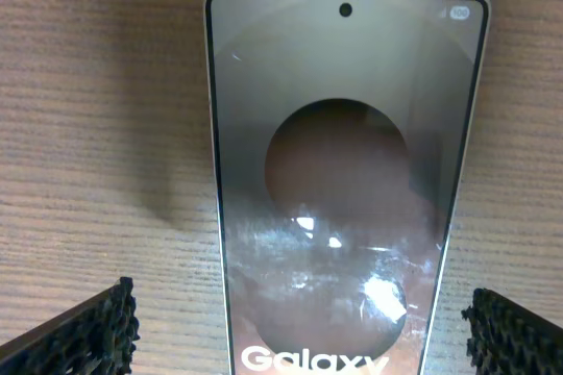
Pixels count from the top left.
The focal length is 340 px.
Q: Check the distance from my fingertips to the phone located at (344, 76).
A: 6.6 cm
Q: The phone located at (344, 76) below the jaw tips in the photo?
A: no
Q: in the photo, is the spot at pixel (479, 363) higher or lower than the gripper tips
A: lower
